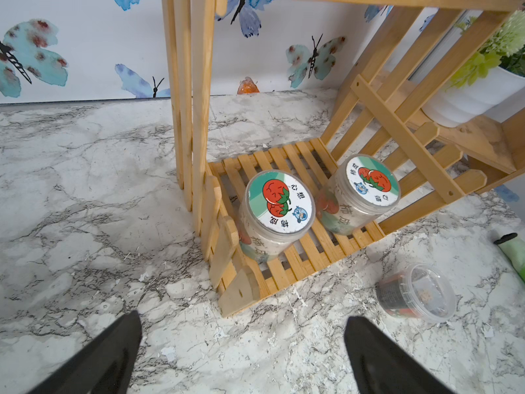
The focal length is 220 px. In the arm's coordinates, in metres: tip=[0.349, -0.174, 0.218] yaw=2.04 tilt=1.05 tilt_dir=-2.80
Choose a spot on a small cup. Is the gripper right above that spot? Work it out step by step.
Small cup: pixel (415, 293)
Going straight down, the gripper lands at: (207, 341)
Error right in the picture: about 0.259 m
Error up in the picture: about 0.048 m
Picture right, in the arm's axes = (cos(yaw), sin(yaw)) = (cos(2.04), sin(2.04)) = (-0.452, 0.892)
Picture up, in the arm's axes = (-sin(yaw), cos(yaw)) = (-0.892, -0.452)
Move = error right * picture right + error up * picture up = 0.259 * (-0.452, 0.892) + 0.048 * (-0.892, -0.452) = (-0.160, 0.209) m
New position = tip + move = (0.349, -0.174) + (-0.160, 0.209) = (0.189, 0.035) m
Distance to move = sqrt((-0.160)^2 + 0.209^2) = 0.263 m
Lined up (within 0.02 m)? 0.263 >= 0.02, so no
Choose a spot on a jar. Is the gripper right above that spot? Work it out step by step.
Jar: pixel (360, 193)
Going straight down, the gripper lands at: (207, 341)
Error right in the picture: about 0.170 m
Error up in the picture: about 0.145 m
Picture right, in the arm's axes = (cos(yaw), sin(yaw)) = (cos(2.04), sin(2.04)) = (-0.452, 0.892)
Picture up, in the arm's axes = (-sin(yaw), cos(yaw)) = (-0.892, -0.452)
Move = error right * picture right + error up * picture up = 0.170 * (-0.452, 0.892) + 0.145 * (-0.892, -0.452) = (-0.206, 0.086) m
New position = tip + move = (0.349, -0.174) + (-0.206, 0.086) = (0.143, -0.088) m
Distance to move = sqrt((-0.206)^2 + 0.086^2) = 0.223 m
Lined up (within 0.02 m)? 0.223 >= 0.02, so no
